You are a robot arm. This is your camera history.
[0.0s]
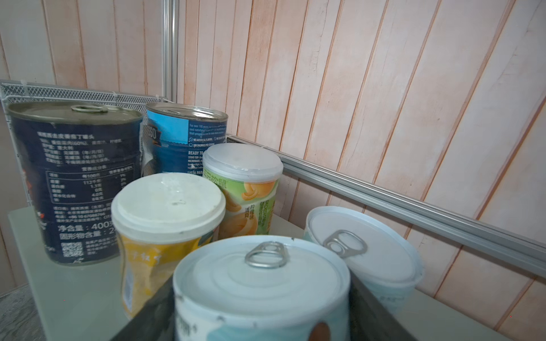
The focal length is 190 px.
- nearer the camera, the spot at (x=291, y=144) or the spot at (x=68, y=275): the spot at (x=68, y=275)
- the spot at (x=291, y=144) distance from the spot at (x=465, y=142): 28.2 centimeters
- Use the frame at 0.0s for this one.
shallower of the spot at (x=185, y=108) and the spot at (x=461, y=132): the spot at (x=185, y=108)
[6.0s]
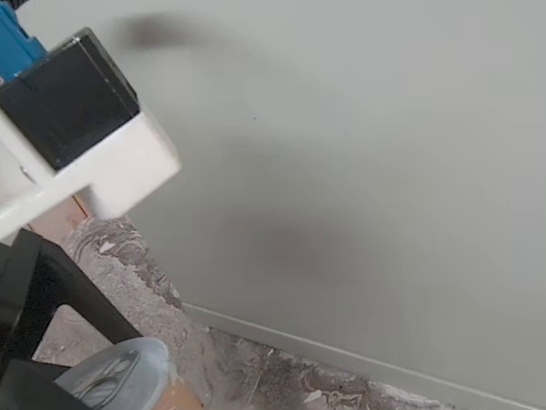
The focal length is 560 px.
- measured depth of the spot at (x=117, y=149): 17.7 centimeters
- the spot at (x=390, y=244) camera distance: 26.8 centimeters
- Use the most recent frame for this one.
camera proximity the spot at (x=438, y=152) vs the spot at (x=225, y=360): the spot at (x=438, y=152)
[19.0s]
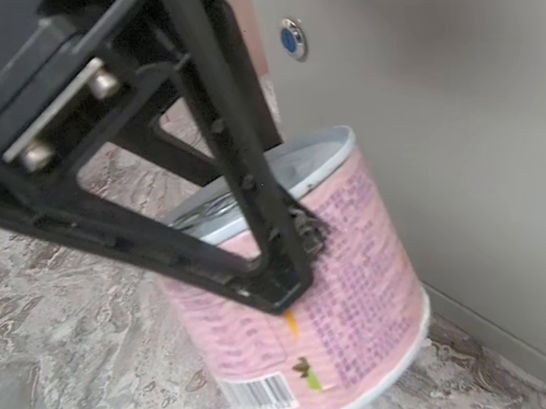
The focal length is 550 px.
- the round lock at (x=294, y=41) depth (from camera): 35.8 centimeters
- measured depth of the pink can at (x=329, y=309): 15.2 centimeters
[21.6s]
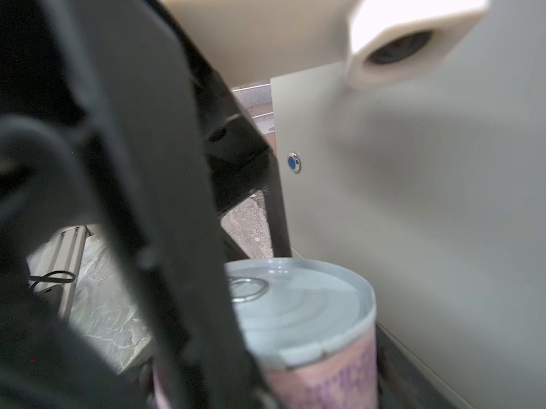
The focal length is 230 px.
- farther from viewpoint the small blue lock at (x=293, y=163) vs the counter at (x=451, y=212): the small blue lock
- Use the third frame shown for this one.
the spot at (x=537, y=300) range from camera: 28.8 centimeters
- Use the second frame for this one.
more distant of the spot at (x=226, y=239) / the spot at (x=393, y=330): the spot at (x=226, y=239)
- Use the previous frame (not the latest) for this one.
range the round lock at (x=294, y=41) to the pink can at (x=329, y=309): 24.2 centimeters
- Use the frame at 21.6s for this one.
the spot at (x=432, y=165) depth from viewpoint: 16.7 centimeters
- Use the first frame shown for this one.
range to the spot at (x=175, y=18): 56.6 centimeters
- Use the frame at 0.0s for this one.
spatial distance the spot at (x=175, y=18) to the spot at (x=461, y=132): 71.6 centimeters
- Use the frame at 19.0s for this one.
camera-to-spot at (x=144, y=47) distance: 11.9 centimeters
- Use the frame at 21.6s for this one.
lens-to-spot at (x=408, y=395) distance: 6.5 centimeters
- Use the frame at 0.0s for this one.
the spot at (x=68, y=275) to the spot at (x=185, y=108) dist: 16.7 centimeters
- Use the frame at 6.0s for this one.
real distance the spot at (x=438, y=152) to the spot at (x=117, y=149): 11.6 centimeters
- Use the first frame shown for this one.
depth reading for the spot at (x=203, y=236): 10.8 centimeters
